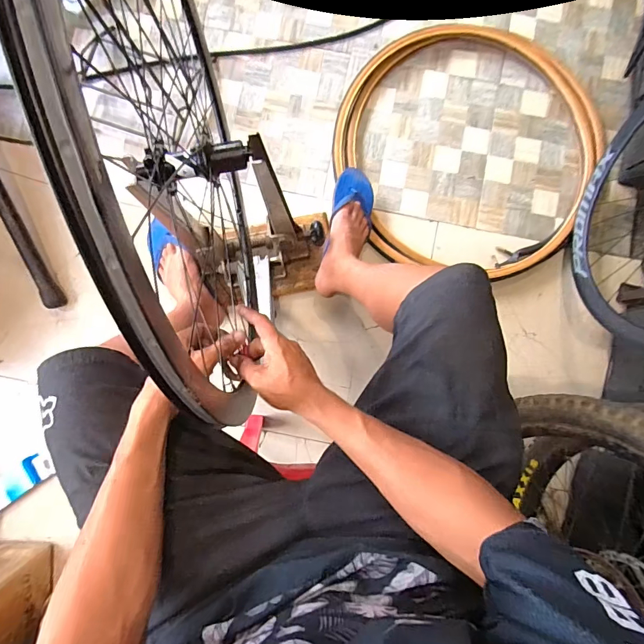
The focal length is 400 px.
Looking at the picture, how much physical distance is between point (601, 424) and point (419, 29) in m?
1.052

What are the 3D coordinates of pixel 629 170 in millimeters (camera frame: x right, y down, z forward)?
(765, -377, 995)

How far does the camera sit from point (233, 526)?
17.42 inches

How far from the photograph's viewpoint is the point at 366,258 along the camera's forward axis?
1011 mm

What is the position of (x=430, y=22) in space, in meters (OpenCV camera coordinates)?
(0.295, -0.815, 1.087)

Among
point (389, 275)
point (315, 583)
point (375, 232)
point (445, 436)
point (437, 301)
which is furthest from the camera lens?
point (375, 232)

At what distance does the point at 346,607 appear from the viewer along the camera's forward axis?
14.20 inches

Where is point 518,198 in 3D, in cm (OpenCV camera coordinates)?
(51.5, -32.3, 104.5)

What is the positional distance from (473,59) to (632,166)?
19.13 inches

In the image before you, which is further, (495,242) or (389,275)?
(495,242)

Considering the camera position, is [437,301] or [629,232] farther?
[629,232]

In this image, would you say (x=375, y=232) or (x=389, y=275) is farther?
(x=375, y=232)

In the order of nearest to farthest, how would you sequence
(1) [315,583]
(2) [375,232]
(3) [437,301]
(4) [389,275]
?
(1) [315,583]
(3) [437,301]
(4) [389,275]
(2) [375,232]

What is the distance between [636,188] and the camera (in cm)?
98.6

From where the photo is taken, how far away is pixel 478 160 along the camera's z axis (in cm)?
104.1

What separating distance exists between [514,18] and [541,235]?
59.3cm

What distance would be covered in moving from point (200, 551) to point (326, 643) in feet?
0.587

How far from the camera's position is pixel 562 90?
3.475 ft

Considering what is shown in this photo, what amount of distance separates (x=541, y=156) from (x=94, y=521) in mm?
1200

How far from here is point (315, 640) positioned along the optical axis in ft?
1.057

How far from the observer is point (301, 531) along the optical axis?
1.424 feet

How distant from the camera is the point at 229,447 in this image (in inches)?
21.17

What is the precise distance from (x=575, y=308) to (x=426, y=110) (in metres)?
0.636
